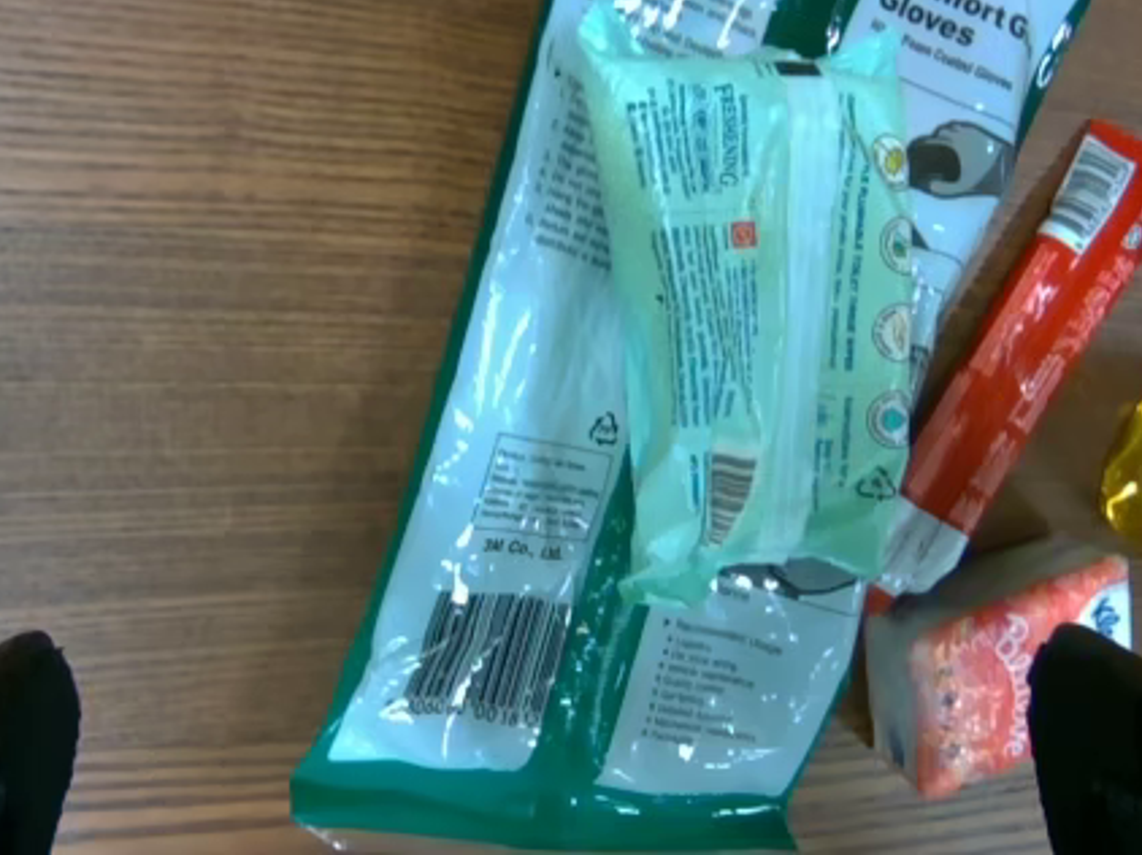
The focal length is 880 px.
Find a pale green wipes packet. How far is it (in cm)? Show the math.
Location: (748, 147)
Edge pixels: (740, 60), (778, 562)
Size in the image = √((778 - 740)² + (562 - 60)²) = 503 px
True size ≈ 11.1 cm
Distance = focal length · true size / size in the image = 880 · 11.1 / 503 = 19.4 cm
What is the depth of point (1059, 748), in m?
0.075
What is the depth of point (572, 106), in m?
0.191
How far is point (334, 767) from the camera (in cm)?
19.9
